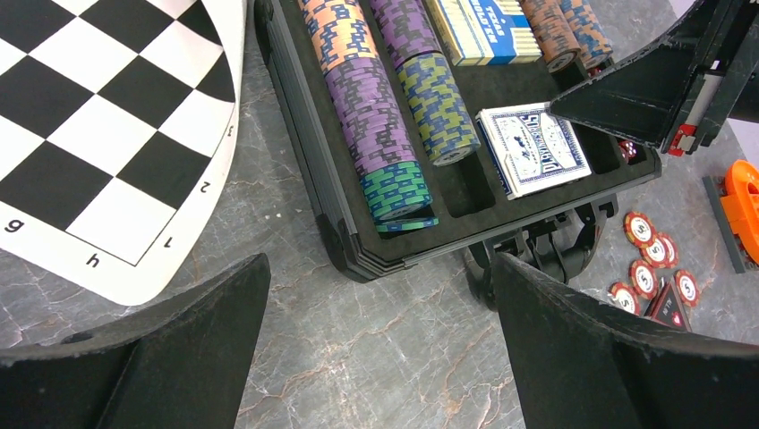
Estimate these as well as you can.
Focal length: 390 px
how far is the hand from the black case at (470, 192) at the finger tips 14.6 cm
